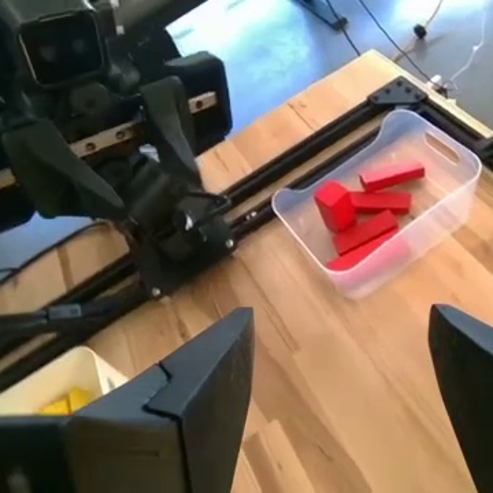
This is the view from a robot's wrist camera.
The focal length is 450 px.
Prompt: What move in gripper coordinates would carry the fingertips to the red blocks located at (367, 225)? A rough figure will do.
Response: Right by 6 centimetres / down by 10 centimetres / forward by 41 centimetres.

